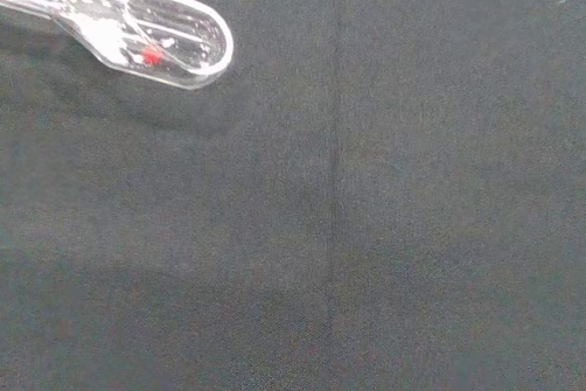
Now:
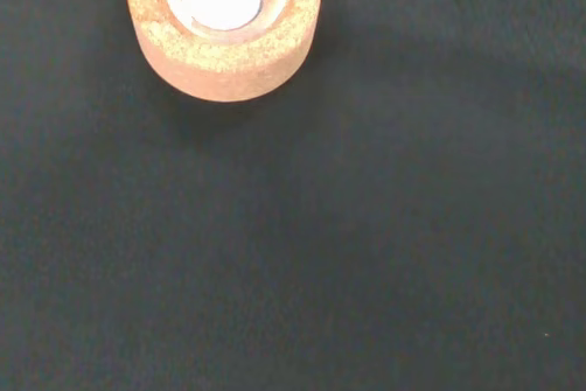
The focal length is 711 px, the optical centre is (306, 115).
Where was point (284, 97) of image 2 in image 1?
out of view
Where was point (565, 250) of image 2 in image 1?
out of view
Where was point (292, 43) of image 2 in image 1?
out of view
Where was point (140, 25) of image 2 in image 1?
out of view
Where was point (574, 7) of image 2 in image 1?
[159, 183]
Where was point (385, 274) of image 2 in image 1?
out of view
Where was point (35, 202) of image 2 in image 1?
out of view
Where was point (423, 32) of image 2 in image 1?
out of view
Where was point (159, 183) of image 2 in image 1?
out of view
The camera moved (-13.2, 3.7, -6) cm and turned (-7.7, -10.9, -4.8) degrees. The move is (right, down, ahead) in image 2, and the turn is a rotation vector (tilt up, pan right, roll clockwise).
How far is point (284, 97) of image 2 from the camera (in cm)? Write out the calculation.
Match in image 1: out of view, so can't triangulate
Depth by eye ≈ 30.8 cm
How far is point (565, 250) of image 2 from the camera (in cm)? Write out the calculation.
Match in image 1: out of view, so can't triangulate
Depth by eye ≈ 29.7 cm
